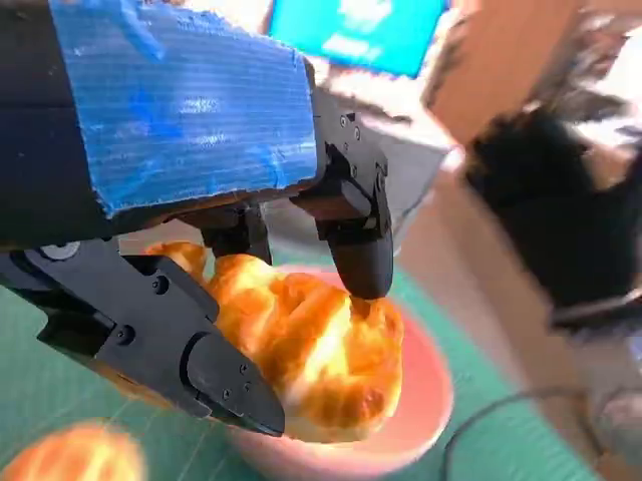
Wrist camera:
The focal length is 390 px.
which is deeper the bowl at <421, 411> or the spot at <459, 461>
the spot at <459, 461>
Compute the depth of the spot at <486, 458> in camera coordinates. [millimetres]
381 millimetres
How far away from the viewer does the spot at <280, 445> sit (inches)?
9.0 inches
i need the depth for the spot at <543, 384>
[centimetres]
158.8 centimetres
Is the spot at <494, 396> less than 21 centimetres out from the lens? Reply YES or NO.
NO
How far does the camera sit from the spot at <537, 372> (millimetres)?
1632 millimetres
